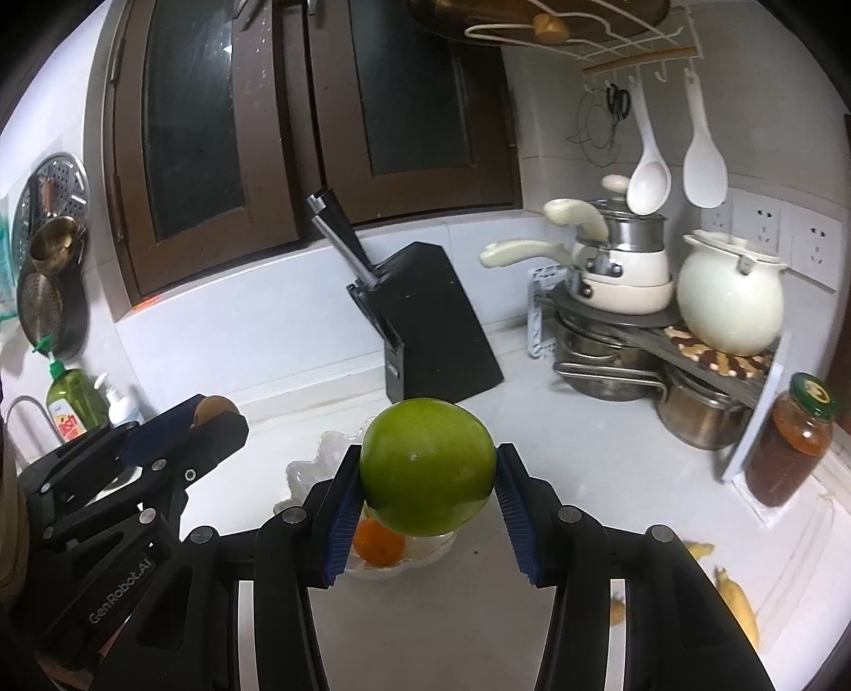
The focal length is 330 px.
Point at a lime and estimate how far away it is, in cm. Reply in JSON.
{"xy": [426, 454], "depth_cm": 9.6}
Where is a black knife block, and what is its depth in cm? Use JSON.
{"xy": [439, 353], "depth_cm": 44.3}
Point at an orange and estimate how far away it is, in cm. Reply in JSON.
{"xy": [376, 543], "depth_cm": 25.6}
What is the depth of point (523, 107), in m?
0.44
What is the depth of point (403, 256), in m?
0.41
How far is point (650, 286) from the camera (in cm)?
35.8
